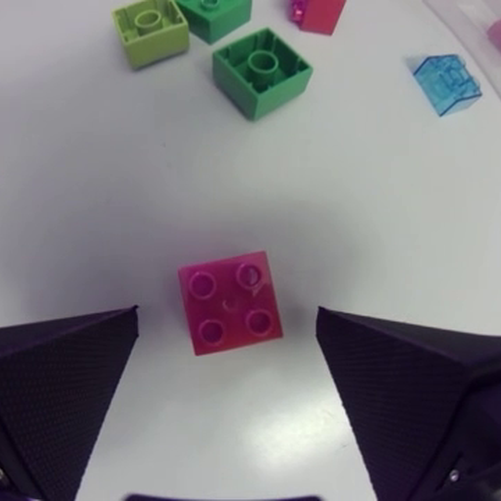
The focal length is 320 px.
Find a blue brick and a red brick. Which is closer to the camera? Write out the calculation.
Blue brick: at (448, 81), depth ≈ 13.0 cm
Red brick: at (231, 302), depth ≈ 10.7 cm
Comparison: 10.7 < 13.0
Closer: red brick
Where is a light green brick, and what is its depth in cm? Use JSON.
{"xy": [150, 29], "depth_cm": 12.7}
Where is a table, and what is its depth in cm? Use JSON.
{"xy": [466, 221], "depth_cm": 13.6}
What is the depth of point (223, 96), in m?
0.141
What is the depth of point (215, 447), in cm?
11.4
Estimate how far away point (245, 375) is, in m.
0.121
